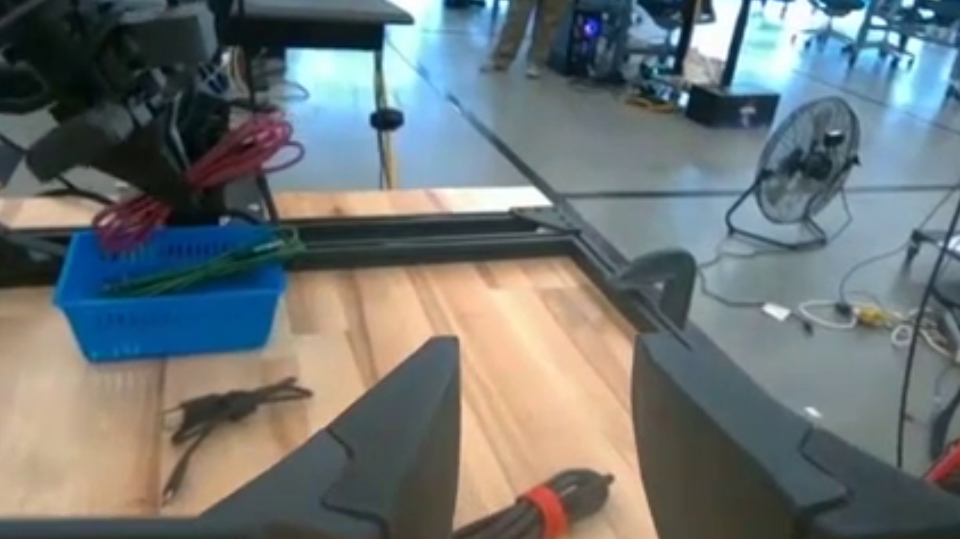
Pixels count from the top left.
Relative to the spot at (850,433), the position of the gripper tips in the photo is higher.
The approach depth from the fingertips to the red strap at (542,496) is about 0.25 m.
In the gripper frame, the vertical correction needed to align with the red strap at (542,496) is 0.23 m down.
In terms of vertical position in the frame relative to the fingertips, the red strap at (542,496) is further down.
